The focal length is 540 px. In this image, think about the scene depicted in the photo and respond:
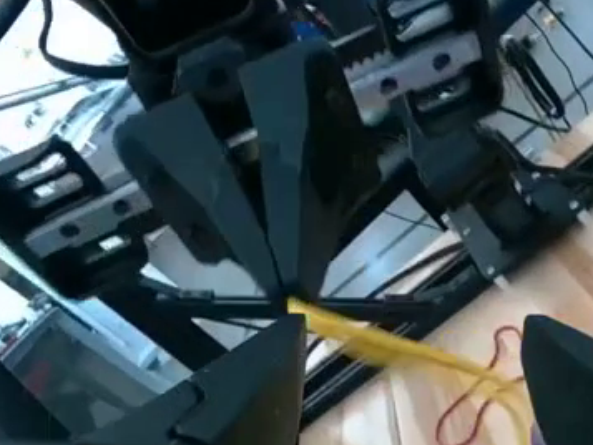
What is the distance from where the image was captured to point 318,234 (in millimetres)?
146

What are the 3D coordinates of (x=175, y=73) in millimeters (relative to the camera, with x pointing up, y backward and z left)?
(51, -194, 41)

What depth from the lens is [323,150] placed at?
0.16 m

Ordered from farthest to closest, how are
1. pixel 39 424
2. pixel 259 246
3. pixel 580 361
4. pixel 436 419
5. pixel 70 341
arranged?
1. pixel 70 341
2. pixel 39 424
3. pixel 436 419
4. pixel 259 246
5. pixel 580 361

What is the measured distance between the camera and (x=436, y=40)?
0.18 m

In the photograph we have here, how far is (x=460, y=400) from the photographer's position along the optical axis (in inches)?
18.59

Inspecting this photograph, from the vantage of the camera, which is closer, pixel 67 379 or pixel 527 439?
pixel 527 439

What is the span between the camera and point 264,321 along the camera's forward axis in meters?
0.70

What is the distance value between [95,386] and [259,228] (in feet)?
5.46

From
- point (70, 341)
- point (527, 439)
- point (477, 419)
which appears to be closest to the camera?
point (527, 439)

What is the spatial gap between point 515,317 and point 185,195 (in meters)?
0.43

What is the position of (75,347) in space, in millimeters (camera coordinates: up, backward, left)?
(-355, -1592, 615)

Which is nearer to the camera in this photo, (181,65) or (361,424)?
(181,65)

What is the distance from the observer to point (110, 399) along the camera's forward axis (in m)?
1.64

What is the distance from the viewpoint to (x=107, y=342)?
1.62m

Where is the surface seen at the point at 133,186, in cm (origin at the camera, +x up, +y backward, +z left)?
(1.2, -19.4, 5.5)

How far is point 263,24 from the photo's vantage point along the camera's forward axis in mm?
192

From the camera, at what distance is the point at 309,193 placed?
0.479 feet

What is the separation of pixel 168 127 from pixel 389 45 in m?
0.08

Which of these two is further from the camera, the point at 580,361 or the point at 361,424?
the point at 361,424

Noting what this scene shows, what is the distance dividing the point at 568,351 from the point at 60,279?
0.18 metres

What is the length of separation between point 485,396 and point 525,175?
25.3 cm

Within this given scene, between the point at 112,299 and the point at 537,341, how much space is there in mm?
550
